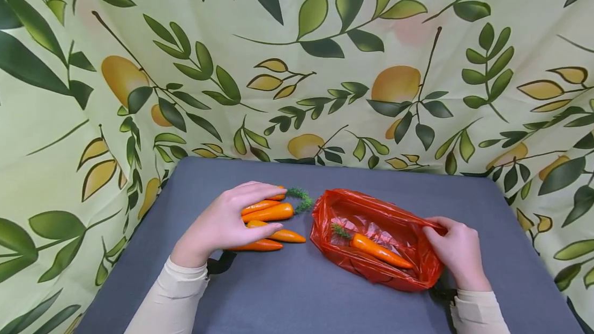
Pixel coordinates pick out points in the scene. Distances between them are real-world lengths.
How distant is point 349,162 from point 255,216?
352 mm

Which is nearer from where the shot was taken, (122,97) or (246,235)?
(246,235)

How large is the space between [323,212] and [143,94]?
1.743ft

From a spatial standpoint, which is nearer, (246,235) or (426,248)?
(246,235)

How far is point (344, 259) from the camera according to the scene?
1.870 feet

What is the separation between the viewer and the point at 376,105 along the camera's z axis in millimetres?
583

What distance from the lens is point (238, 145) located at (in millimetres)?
754

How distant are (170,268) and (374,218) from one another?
47.9 centimetres

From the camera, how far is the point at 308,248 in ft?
2.001

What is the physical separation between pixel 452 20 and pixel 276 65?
12.76 inches

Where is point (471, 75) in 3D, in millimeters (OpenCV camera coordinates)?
(371, -217, 517)

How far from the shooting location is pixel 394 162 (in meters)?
0.777

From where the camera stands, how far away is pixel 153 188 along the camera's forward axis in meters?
0.623

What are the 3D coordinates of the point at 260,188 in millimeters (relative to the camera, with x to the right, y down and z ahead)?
(-63, 41, 425)

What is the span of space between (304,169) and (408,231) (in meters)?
0.370

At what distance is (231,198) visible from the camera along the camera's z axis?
0.396 meters

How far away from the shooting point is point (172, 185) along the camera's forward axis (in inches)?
29.18

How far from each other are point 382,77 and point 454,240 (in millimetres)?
397

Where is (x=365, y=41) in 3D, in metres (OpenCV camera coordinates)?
(0.128, -0.260, 0.460)

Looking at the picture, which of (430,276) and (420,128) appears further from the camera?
(420,128)

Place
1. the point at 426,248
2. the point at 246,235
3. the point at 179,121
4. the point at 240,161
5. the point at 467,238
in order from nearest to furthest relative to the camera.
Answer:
the point at 246,235, the point at 467,238, the point at 426,248, the point at 179,121, the point at 240,161

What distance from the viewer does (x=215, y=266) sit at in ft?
1.474

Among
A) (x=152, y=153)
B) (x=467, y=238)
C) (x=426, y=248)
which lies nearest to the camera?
(x=467, y=238)
